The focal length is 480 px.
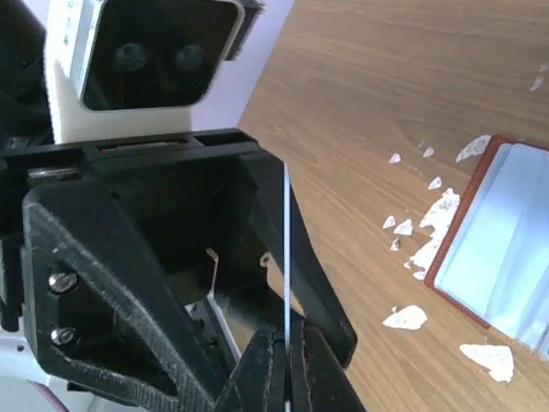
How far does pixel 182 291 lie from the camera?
0.614ft

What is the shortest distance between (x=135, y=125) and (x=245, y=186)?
0.043m

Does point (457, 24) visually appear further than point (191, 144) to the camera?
Yes

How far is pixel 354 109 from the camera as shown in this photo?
0.436 m

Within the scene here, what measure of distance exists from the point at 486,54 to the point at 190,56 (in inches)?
9.91

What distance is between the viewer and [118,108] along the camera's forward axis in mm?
149

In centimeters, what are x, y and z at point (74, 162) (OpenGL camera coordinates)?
(-6.4, 1.4, -15.2)

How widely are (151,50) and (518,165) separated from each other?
8.47 inches

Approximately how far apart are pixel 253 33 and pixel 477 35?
41.0 cm

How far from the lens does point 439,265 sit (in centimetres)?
29.9

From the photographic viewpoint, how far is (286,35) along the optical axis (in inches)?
24.73

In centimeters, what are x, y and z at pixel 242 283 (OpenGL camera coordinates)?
(-1.3, -3.0, -18.7)

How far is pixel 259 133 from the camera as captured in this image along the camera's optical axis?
0.602 meters

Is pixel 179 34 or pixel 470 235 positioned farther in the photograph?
pixel 470 235

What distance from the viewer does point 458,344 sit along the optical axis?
10.73 inches

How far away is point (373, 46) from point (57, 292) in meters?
0.379

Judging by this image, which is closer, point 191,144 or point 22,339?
point 191,144

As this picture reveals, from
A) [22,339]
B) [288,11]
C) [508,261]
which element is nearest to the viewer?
[508,261]

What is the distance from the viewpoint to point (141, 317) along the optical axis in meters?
0.118

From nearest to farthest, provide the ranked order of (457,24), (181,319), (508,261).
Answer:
(181,319) < (508,261) < (457,24)

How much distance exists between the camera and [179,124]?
17.3 centimetres

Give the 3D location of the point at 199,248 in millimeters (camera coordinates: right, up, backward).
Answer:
(-29, -17, -189)

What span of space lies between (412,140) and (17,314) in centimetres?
28.7
